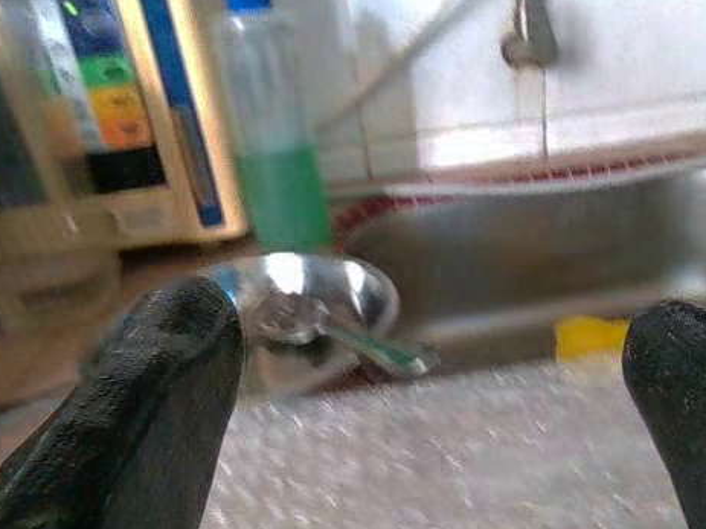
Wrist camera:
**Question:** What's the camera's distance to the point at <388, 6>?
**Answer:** Looks like 23.1 inches.

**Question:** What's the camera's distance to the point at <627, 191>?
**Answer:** Looks like 22.5 inches.

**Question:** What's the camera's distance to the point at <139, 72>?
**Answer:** Looks like 16.8 inches.

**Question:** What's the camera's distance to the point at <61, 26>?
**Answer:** Looks like 16.3 inches.

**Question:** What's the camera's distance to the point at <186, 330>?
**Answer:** Looks like 3.3 inches.

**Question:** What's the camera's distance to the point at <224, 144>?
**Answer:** Looks like 17.7 inches.

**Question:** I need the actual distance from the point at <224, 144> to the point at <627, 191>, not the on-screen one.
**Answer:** Roughly 14.8 inches in a straight line.

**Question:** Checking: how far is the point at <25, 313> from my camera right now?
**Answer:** The depth is 16.5 inches.

